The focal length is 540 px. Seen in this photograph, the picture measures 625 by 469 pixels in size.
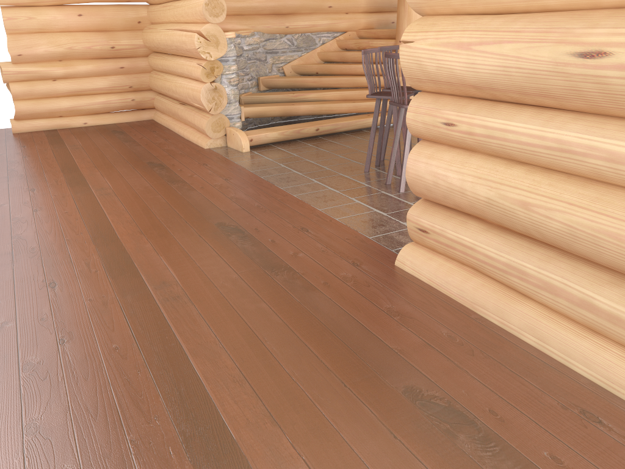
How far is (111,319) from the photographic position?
3220 mm

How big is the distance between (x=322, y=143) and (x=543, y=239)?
17.0 feet

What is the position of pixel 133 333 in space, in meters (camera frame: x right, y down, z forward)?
(-1.01, 0.56, 3.06)

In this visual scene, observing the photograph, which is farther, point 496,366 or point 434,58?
point 434,58

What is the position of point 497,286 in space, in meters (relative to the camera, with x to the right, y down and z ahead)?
(1.07, 0.30, 3.14)

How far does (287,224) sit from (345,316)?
1623 millimetres

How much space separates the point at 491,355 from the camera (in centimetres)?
277

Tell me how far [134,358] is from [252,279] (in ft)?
3.39

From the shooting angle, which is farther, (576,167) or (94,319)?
(94,319)

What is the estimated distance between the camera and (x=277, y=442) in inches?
88.3

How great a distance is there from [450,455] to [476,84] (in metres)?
1.90

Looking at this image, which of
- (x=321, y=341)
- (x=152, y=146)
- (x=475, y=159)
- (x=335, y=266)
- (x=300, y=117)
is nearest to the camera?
(x=321, y=341)

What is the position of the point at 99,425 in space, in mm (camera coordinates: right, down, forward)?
(-932, 836, 2365)

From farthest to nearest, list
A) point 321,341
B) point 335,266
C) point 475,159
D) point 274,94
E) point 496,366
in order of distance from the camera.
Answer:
point 274,94 > point 335,266 > point 475,159 > point 321,341 > point 496,366

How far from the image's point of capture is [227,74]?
7.40 meters

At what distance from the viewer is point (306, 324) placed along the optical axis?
310cm

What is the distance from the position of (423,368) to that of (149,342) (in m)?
1.48

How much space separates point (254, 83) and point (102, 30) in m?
2.89

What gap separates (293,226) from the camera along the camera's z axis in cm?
459

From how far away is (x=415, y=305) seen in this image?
3280 mm

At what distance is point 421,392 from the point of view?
8.24ft

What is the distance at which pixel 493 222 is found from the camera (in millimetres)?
3263

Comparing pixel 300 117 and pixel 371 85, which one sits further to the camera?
pixel 300 117
